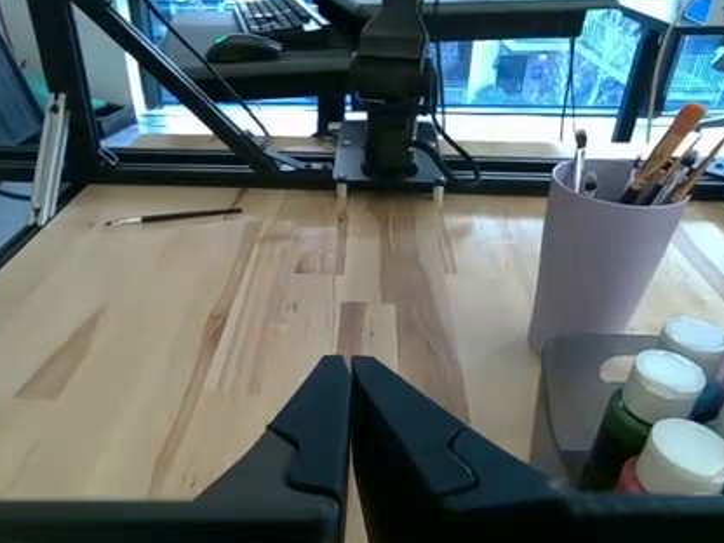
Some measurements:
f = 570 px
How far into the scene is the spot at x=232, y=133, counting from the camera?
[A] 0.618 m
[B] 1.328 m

[A] 0.618 m

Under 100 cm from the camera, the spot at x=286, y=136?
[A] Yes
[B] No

[A] Yes

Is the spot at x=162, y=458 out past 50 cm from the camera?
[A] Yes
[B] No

[B] No

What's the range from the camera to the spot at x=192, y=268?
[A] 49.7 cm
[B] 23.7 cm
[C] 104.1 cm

[A] 49.7 cm

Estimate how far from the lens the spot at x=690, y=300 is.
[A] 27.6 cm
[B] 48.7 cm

[B] 48.7 cm

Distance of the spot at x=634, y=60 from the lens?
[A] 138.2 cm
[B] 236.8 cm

[B] 236.8 cm

